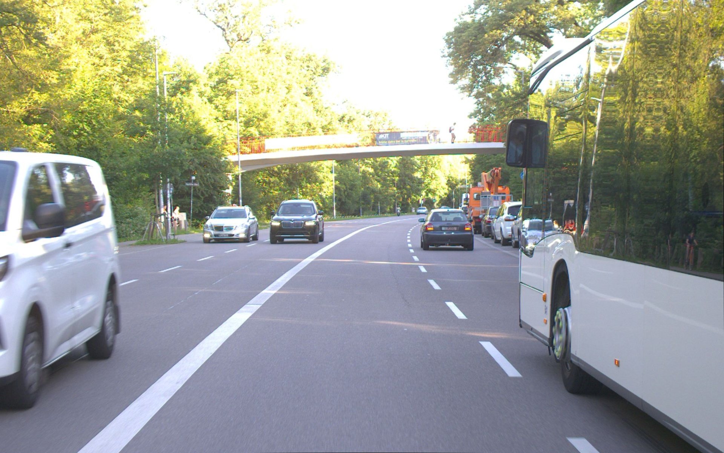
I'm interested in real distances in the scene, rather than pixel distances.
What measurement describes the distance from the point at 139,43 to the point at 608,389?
6507 cm

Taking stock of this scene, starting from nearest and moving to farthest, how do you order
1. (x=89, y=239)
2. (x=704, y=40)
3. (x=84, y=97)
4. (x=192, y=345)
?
(x=704, y=40) < (x=89, y=239) < (x=192, y=345) < (x=84, y=97)

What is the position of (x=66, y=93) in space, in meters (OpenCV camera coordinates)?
(-11.96, -5.21, 52.81)

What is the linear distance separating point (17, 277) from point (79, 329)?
1.04m

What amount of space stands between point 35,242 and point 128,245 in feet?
9.71

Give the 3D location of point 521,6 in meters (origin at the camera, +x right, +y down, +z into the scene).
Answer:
(8.95, -11.83, 71.56)

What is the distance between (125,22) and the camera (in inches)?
2840

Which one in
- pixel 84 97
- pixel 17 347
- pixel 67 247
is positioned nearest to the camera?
pixel 17 347

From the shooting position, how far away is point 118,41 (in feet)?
236

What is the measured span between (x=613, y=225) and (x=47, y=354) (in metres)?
4.33

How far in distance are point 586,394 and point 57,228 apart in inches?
176

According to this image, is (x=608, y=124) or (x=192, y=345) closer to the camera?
(x=608, y=124)

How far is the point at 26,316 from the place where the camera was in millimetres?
9713

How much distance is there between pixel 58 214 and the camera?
417 inches

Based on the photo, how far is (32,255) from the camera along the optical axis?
32.3ft

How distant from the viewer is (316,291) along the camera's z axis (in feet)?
73.5

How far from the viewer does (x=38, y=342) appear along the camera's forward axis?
383 inches

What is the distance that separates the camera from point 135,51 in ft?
235

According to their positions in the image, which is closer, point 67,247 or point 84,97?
point 67,247

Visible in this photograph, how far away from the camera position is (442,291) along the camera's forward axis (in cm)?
2327

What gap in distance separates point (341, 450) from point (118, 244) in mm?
5060

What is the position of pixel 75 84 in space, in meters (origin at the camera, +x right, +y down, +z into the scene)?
(-11.08, -5.32, 50.34)

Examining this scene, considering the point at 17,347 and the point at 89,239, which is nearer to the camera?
the point at 17,347
